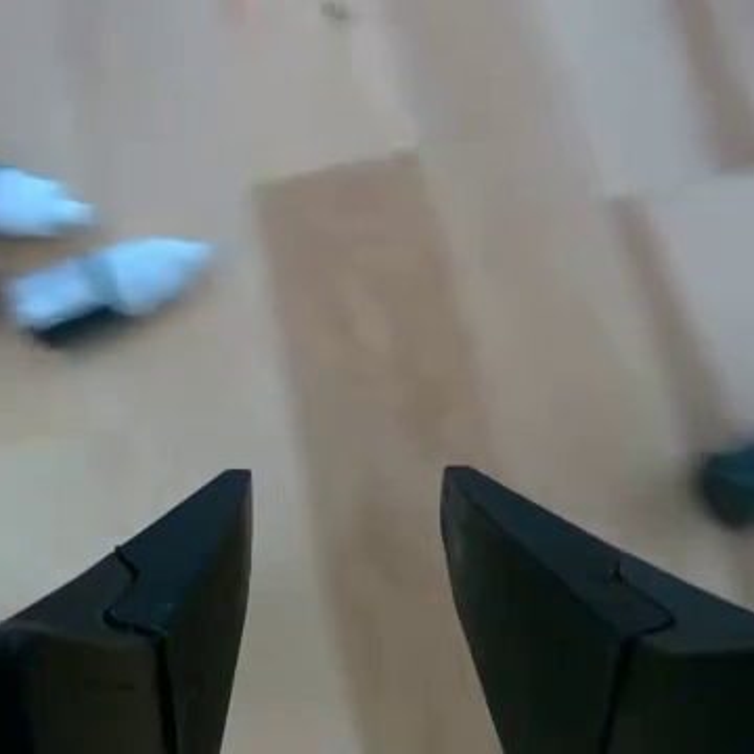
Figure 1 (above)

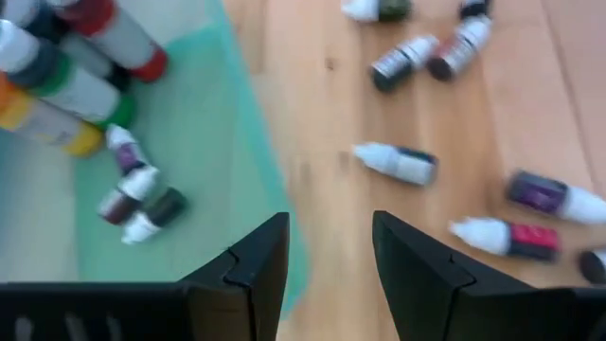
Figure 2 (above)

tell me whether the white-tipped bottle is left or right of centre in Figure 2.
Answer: right
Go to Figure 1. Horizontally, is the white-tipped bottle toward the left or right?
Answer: left
